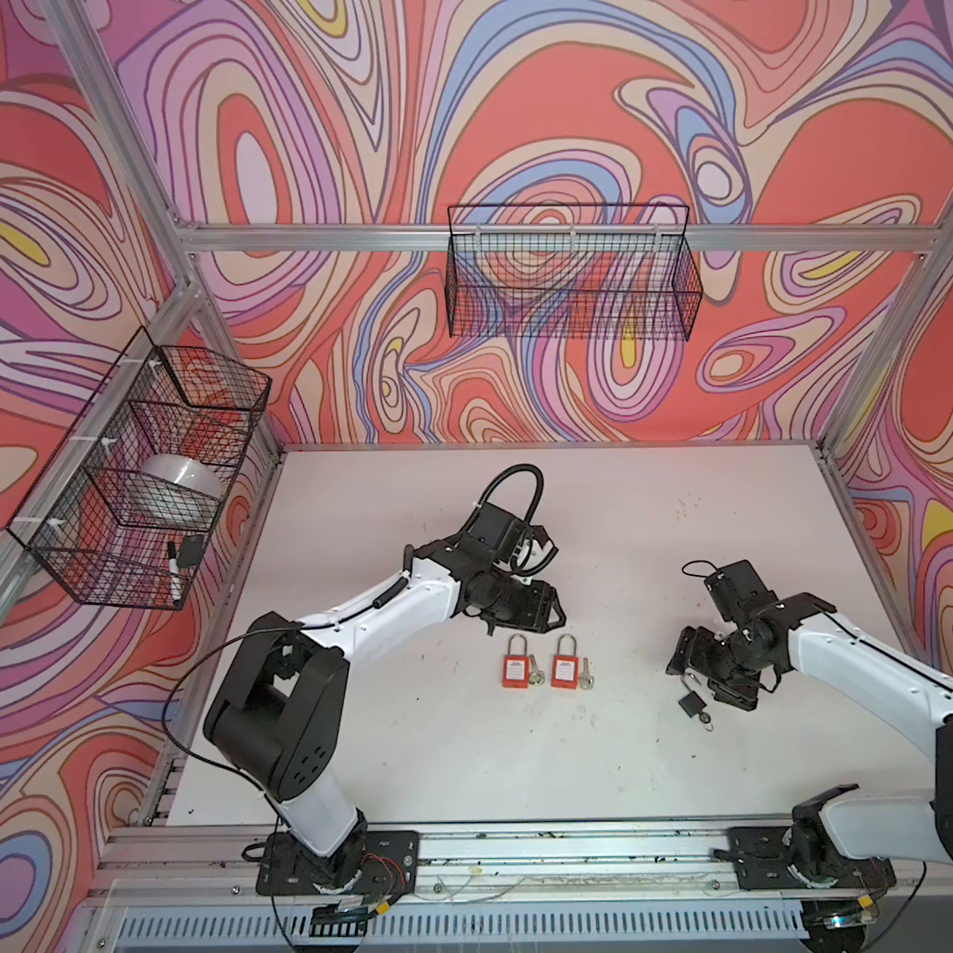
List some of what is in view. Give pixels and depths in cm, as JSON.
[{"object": "white tape roll", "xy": [167, 488], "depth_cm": 70.4}]
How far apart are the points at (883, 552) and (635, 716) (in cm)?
61.6
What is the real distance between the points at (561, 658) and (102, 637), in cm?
63.7
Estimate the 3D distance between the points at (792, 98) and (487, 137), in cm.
43.2
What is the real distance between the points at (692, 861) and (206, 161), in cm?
118.7
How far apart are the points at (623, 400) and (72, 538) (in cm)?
93.7
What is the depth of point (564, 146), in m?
0.857
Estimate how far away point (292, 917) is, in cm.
70.7
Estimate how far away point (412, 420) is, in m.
1.228
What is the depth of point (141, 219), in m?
0.859
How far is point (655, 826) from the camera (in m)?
0.775
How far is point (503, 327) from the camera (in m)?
1.086
